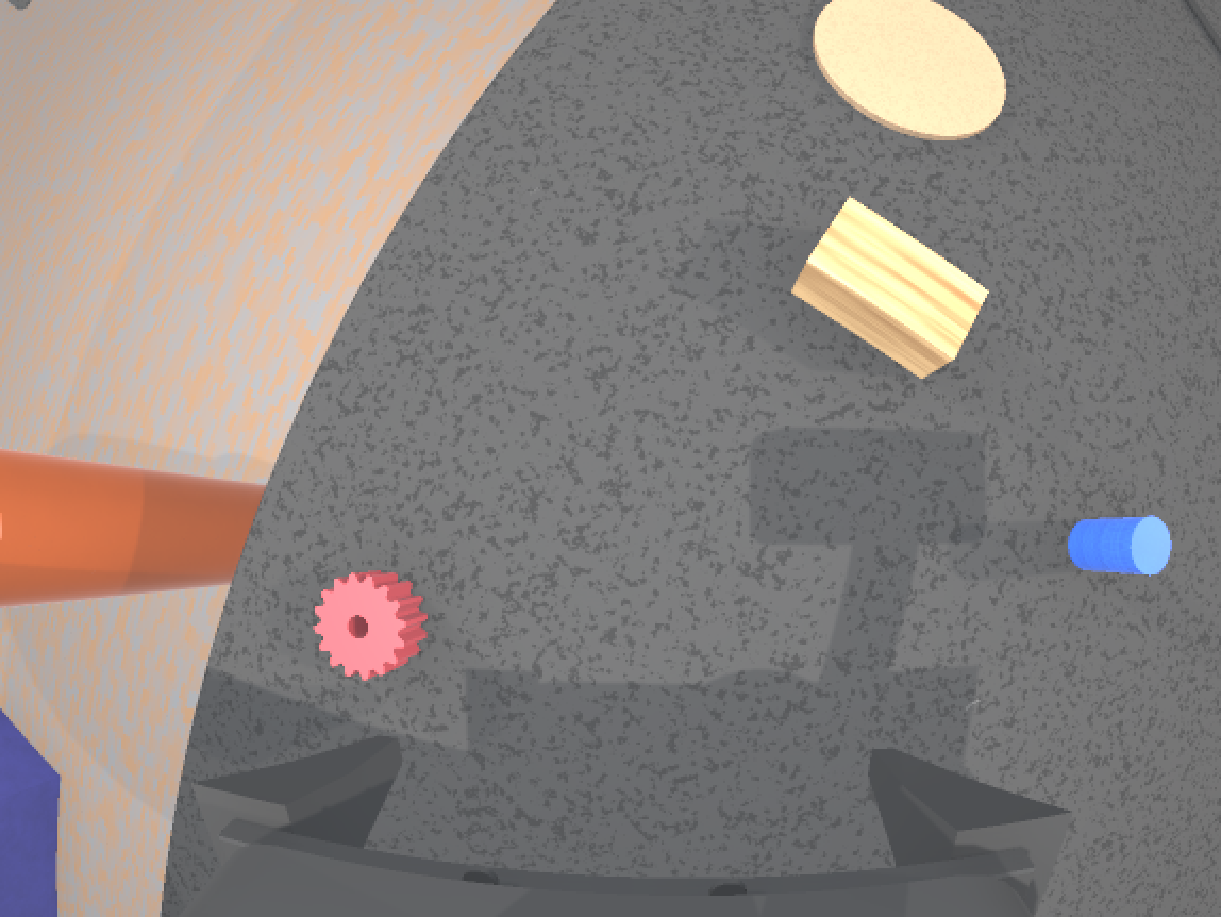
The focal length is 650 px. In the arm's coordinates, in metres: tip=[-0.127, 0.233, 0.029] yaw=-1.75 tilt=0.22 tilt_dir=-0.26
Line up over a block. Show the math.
Block: at (890, 290)
Spot straight below the gripper: (644, 675)
Error right in the picture ≈ 0.078 m
Error up in the picture ≈ 0.128 m
Picture right, in the arm's axes = (cos(yaw), sin(yaw)) = (cos(-1.75), sin(-1.75)) = (-0.178, -0.984)
Picture up, in the arm's axes = (-sin(yaw), cos(yaw)) = (0.984, -0.178)
Move = error right × picture right + error up × picture up = 0.078 × (-0.178, -0.984) + 0.128 × (0.984, -0.178) = (0.112, -0.100) m
New position = tip + move = (-0.127, 0.233) + (0.112, -0.100) = (-0.015, 0.133) m
Length of the move = √(0.112² + (-0.100)²) = 0.150 m
Lined up before moving (within 0.02 m)? 0.150 ≥ 0.02, so no
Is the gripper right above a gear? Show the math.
Gear: at (381, 618)
Spot straight below the gripper: (644, 675)
Error right in the picture ≈ -0.087 m
Error up in the picture ≈ 0.019 m
Picture right, in the arm's axes = (cos(yaw), sin(yaw)) = (cos(-1.75), sin(-1.75)) = (-0.178, -0.984)
Picture up, in the arm's axes = (-sin(yaw), cos(yaw)) = (0.984, -0.178)
Move = error right × picture right + error up × picture up = -0.087 × (-0.178, -0.984) + 0.019 × (0.984, -0.178) = (0.034, 0.082) m
New position = tip + move = (-0.127, 0.233) + (0.034, 0.082) = (-0.093, 0.315) m
Length of the move = √(0.034² + 0.082²) = 0.089 m
Lined up (within 0.02 m)? 0.089 ≥ 0.02, so no
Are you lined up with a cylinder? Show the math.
Cylinder: at (1119, 545)
Spot straight below the gripper: (644, 675)
Error right in the picture ≈ 0.164 m
Error up in the picture ≈ 0.045 m
Picture right, in the arm's axes = (cos(yaw), sin(yaw)) = (cos(-1.75), sin(-1.75)) = (-0.178, -0.984)
Picture up, in the arm's axes = (-sin(yaw), cos(yaw)) = (0.984, -0.178)
Move = error right × picture right + error up × picture up = 0.164 × (-0.178, -0.984) + 0.045 × (0.984, -0.178) = (0.015, -0.169) m
New position = tip + move = (-0.127, 0.233) + (0.015, -0.169) = (-0.112, 0.064) m
Length of the move = √(0.015² + (-0.169)²) = 0.170 m
Lined up (within 0.02 m)? 0.170 ≥ 0.02, so no
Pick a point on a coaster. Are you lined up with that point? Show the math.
Coaster: at (909, 67)
Spot straight below the gripper: (644, 675)
Error right in the picture ≈ 0.109 m
Error up in the picture ≈ 0.251 m
Picture right, in the arm's axes = (cos(yaw), sin(yaw)) = (cos(-1.75), sin(-1.75)) = (-0.178, -0.984)
Picture up, in the arm's axes = (-sin(yaw), cos(yaw)) = (0.984, -0.178)
Move = error right × picture right + error up × picture up = 0.109 × (-0.178, -0.984) + 0.251 × (0.984, -0.178) = (0.228, -0.152) m
New position = tip + move = (-0.127, 0.233) + (0.228, -0.152) = (0.101, 0.081) m
Length of the move = √(0.228² + (-0.152)²) = 0.274 m
Lined up (within 0.02 m)? 0.274 ≥ 0.02, so no
